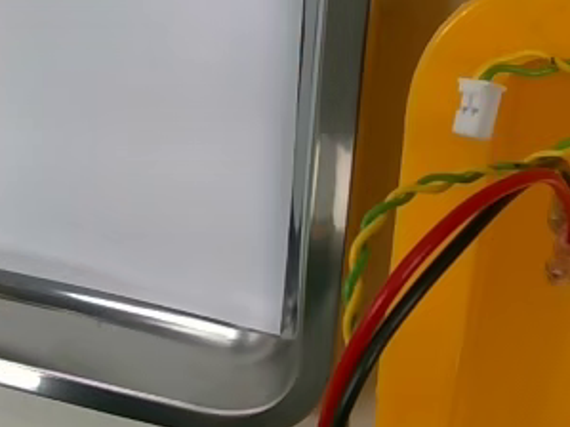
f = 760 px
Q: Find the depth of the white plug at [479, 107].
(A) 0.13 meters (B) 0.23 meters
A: (A) 0.13 meters
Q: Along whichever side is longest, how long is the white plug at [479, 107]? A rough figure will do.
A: 0.01 meters
